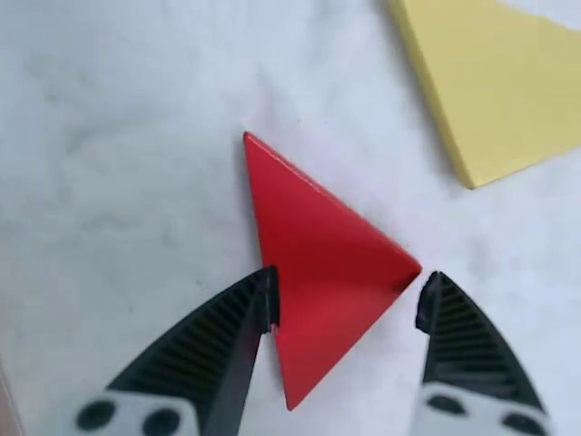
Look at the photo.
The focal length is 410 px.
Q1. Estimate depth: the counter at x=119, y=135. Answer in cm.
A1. Somewhere near 13.0 cm.

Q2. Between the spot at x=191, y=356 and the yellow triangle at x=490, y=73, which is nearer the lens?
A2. It's the spot at x=191, y=356.

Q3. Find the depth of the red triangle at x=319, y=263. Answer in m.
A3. Looks like 0.123 m.

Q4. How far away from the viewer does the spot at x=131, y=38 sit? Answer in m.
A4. Its depth is about 0.122 m.

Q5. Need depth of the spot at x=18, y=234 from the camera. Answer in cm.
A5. Looks like 14.2 cm.

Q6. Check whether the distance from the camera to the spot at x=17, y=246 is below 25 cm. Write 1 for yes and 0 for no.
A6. 1

